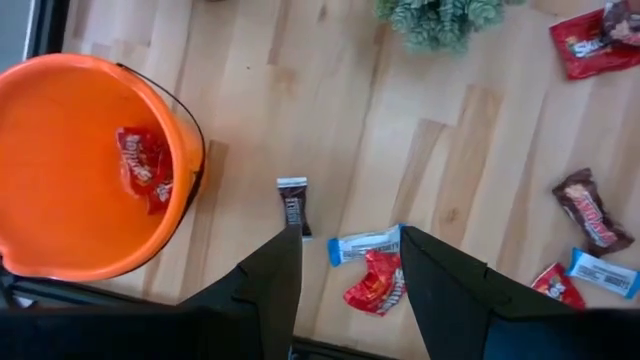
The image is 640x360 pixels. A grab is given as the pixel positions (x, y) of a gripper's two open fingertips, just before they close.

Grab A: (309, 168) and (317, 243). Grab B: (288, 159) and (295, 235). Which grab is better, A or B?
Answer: B

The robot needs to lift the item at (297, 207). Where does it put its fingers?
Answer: [[271, 197], [315, 197]]

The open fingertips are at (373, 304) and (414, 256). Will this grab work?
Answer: No

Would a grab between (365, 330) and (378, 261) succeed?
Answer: No

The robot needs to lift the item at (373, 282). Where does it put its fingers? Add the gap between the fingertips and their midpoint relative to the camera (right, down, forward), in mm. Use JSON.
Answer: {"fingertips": [[333, 294], [401, 255]], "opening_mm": 89, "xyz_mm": [50, 104, 368]}

